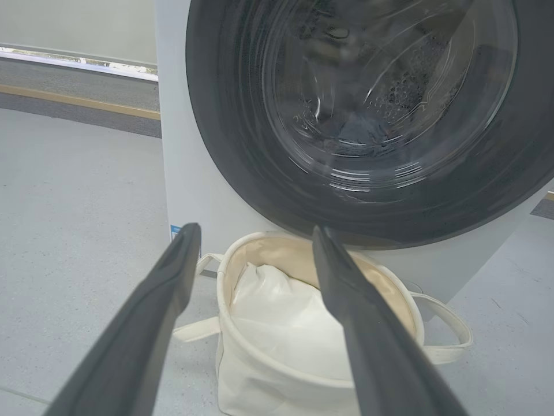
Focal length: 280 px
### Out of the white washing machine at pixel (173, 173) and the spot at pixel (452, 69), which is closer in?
spot at pixel (452, 69)

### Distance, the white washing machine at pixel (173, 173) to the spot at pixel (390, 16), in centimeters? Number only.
40.5

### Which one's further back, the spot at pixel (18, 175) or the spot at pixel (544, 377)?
spot at pixel (18, 175)

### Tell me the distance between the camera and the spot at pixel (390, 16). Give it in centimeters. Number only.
34.6

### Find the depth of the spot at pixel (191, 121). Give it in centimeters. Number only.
43.4

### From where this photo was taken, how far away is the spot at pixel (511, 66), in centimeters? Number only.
33.4

